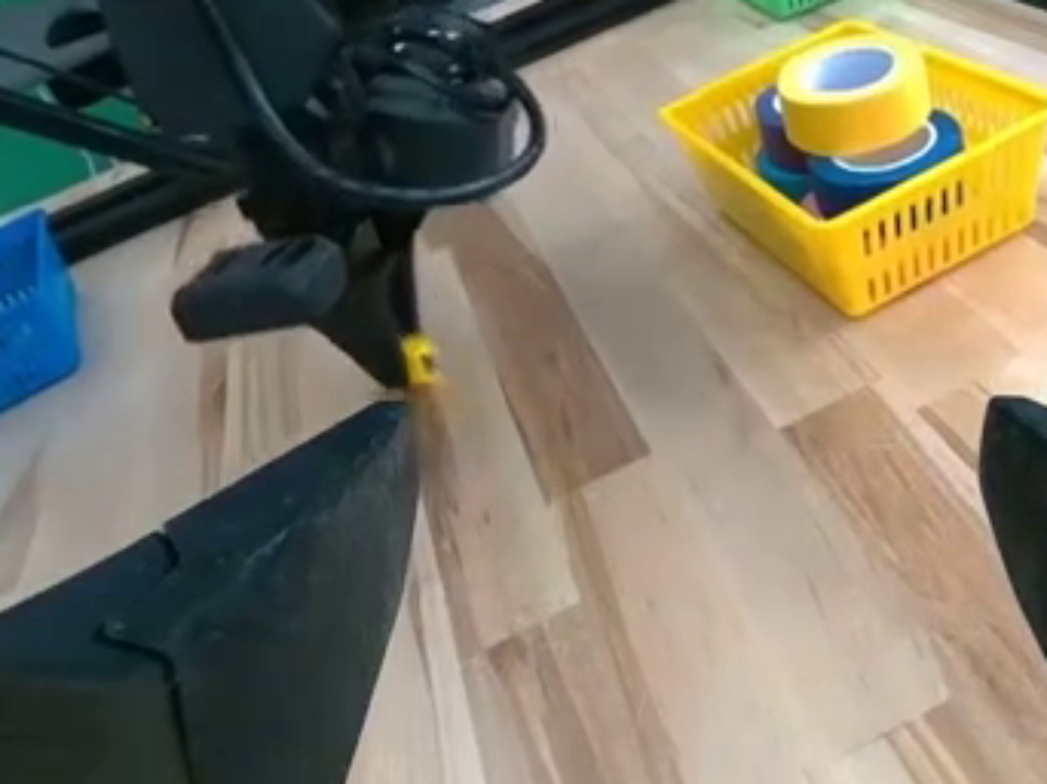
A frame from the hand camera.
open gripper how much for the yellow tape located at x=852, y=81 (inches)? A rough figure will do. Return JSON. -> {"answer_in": 2}
